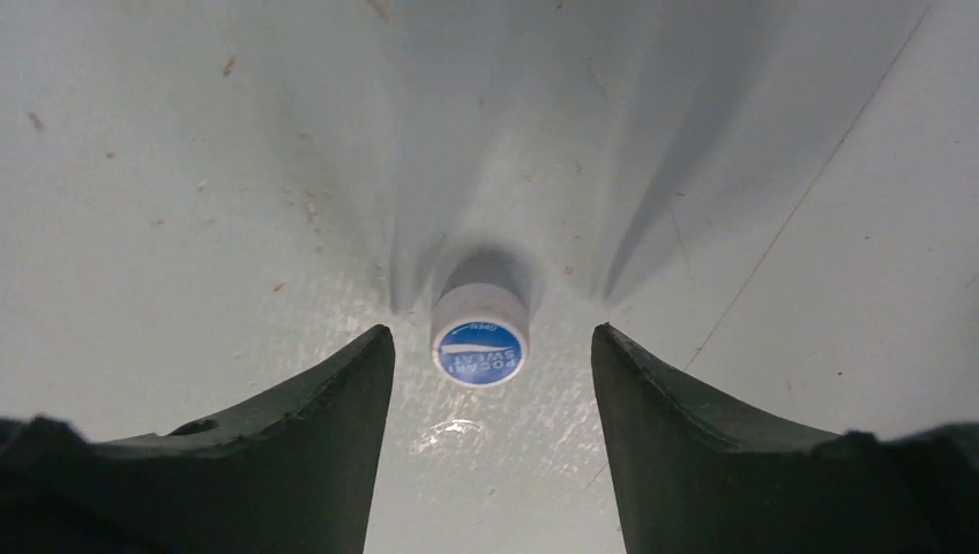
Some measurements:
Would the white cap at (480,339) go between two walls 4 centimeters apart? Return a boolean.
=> true
